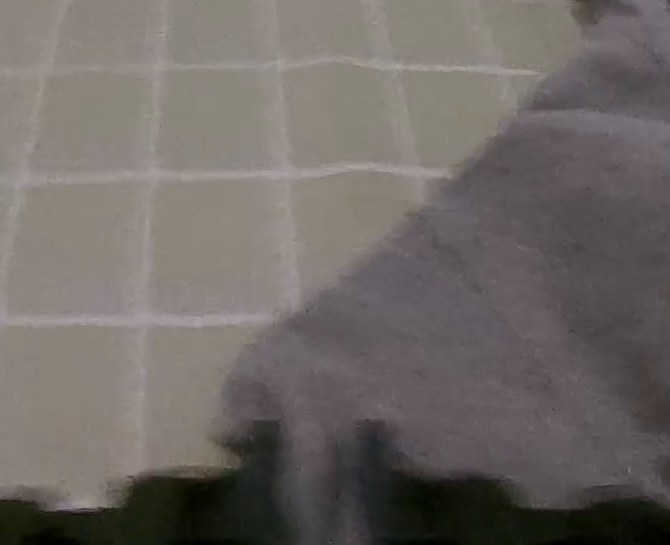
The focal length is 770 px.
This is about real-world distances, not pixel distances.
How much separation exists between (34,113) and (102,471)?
4.47 inches

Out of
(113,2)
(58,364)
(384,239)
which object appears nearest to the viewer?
(58,364)

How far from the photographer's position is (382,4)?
268 millimetres

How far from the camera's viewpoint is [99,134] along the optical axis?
0.707ft

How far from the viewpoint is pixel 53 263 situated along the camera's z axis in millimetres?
190

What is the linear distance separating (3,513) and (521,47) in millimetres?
237

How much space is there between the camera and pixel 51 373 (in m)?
0.174

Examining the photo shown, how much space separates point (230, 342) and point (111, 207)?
5.2cm

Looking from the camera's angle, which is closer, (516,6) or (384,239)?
(384,239)

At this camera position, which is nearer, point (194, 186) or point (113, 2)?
point (194, 186)

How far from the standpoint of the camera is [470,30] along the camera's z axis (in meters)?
0.266

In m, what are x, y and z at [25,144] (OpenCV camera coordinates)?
(-0.090, -0.037, 0.210)

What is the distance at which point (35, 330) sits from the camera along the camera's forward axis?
0.179 metres

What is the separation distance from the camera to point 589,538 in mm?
83

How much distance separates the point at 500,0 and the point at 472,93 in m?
0.060

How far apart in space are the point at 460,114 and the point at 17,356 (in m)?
0.151

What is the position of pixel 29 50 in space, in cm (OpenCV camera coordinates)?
(-10.0, -7.2, 23.1)

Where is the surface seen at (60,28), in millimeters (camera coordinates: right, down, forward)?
(-93, -82, 239)

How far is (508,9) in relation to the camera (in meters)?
0.278

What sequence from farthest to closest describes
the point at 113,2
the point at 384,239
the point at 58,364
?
the point at 113,2
the point at 384,239
the point at 58,364

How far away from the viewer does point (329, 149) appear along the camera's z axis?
0.739 feet
